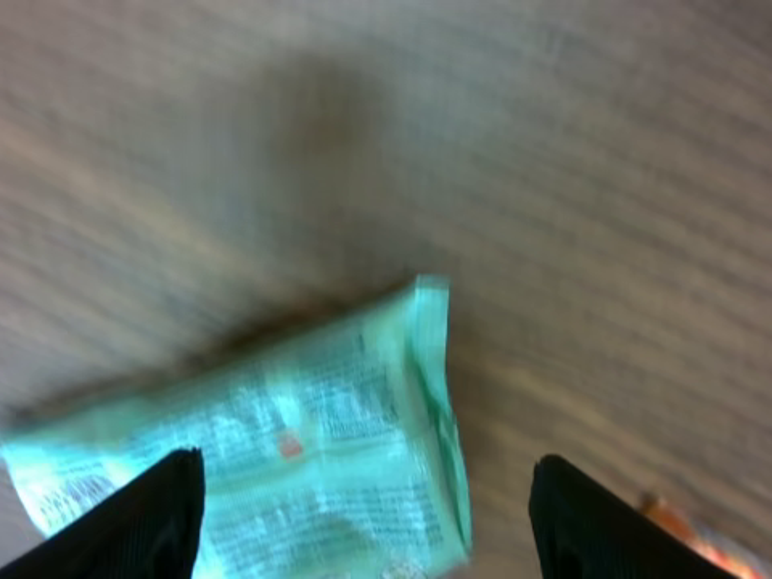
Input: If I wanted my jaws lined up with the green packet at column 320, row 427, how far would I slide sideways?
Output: 1.3 cm to the left
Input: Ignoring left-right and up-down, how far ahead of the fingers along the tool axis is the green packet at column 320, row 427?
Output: 3.7 cm
